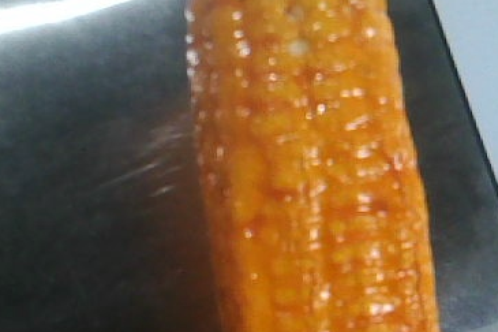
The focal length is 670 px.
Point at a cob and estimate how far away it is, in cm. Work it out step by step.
Position in the image: (319, 288)
Opposite edges: (218, 287), (431, 261)
Apparent span = sqrt((431 - 218)^2 + (287 - 261)^2) = 215 px
Physical span: about 3.3 cm
Depth = focal length * physical span / apparent span = 670 * 3.3 / 215 = 10.3 cm
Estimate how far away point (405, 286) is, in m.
0.10
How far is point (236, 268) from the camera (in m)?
0.10
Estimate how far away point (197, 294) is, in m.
0.15
